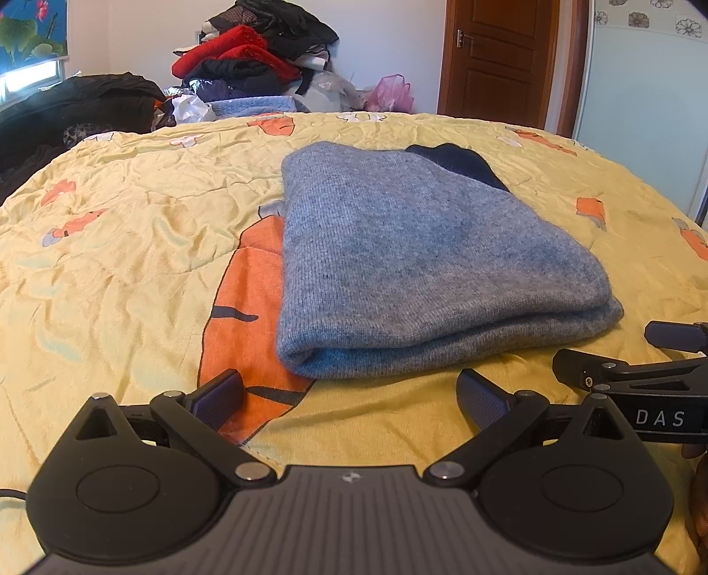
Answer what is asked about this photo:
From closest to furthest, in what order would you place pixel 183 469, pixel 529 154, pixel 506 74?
pixel 183 469 → pixel 529 154 → pixel 506 74

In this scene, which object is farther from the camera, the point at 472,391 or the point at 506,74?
the point at 506,74

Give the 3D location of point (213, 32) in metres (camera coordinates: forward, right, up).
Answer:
(1.361, -0.804, 1.539)

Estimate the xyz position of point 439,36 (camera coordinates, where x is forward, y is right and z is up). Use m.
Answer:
(1.725, 0.623, 1.797)

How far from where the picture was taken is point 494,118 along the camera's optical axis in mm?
2066

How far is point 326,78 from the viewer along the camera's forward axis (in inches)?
62.37

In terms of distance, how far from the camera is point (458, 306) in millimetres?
152

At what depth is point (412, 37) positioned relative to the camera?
68.81 inches

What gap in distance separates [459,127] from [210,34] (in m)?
1.796

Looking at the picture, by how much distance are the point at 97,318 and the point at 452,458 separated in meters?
0.210

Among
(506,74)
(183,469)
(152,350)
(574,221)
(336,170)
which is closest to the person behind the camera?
(183,469)

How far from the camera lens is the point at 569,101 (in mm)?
1026

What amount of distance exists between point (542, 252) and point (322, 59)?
1.949 metres

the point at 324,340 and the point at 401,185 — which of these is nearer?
the point at 324,340

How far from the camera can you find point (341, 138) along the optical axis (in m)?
0.467

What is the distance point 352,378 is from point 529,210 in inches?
6.52

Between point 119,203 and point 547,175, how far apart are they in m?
0.554

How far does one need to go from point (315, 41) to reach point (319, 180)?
206.5 cm

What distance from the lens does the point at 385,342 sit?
143 mm

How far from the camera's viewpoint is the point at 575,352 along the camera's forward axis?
0.439 ft

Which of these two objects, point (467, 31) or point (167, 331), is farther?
point (467, 31)

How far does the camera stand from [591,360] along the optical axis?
117 millimetres

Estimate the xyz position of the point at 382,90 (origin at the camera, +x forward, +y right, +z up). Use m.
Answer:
(1.780, 0.201, 1.272)
